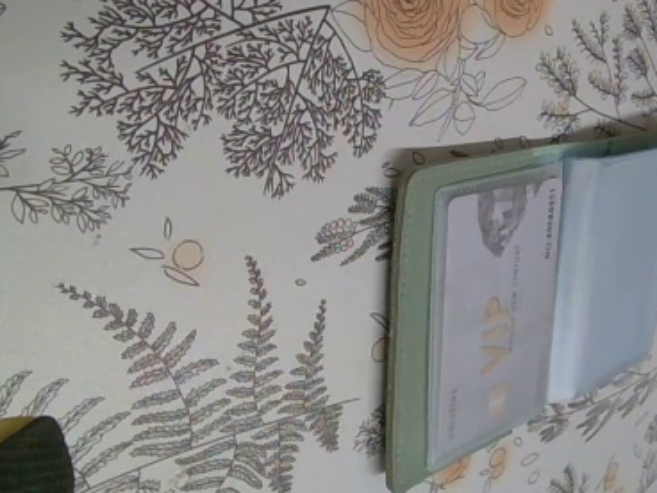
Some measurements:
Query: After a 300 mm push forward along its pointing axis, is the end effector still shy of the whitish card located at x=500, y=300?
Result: Nope.
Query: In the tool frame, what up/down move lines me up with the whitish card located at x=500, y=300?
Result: Down: 58 mm.
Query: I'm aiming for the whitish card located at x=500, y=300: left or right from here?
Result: right
